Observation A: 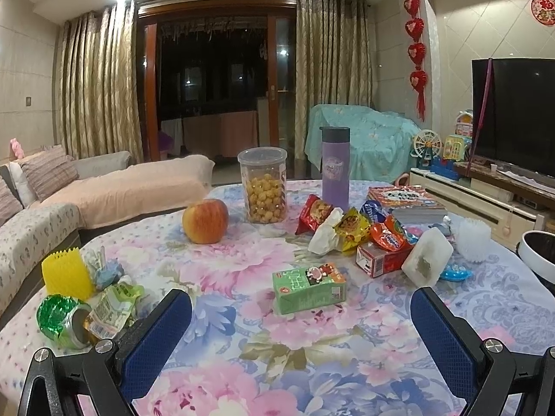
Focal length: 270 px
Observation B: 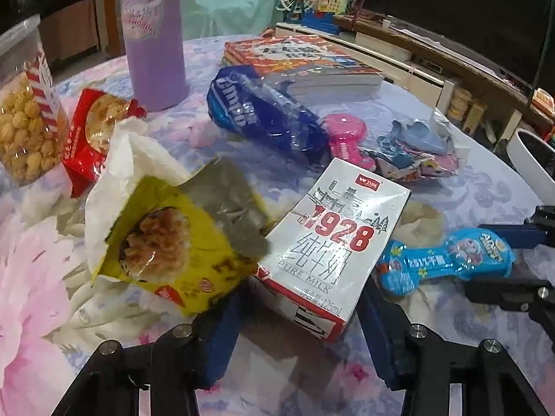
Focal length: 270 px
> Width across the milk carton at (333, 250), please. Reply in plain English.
My estimate is 4.4 centimetres.
